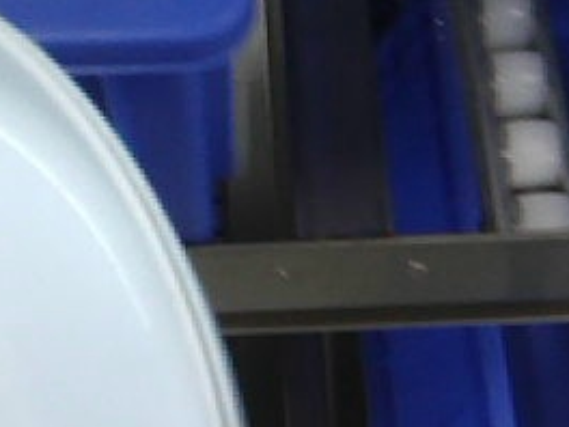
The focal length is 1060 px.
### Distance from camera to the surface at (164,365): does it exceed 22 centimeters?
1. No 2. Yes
1. No

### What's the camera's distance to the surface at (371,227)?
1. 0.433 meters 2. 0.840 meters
1. 0.433 meters

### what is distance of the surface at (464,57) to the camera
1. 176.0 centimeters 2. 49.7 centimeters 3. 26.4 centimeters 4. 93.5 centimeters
2. 49.7 centimeters

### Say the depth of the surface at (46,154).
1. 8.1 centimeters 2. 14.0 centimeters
2. 14.0 centimeters

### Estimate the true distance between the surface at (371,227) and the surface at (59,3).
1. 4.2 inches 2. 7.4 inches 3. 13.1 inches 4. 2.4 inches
2. 7.4 inches

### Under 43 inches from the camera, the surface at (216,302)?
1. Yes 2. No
1. Yes

